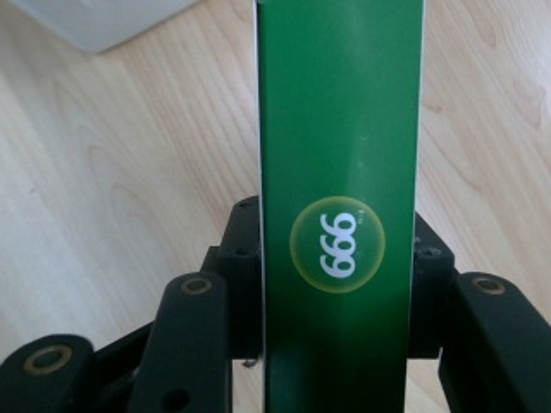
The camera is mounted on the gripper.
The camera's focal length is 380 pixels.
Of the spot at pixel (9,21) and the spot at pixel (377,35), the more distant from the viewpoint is the spot at pixel (9,21).
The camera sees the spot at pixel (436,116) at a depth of 10 in.
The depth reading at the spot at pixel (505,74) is 10 in.
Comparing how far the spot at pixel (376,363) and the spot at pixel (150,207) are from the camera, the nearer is the spot at pixel (376,363).
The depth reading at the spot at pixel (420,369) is 11 in.
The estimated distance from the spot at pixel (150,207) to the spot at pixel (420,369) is 9 in.
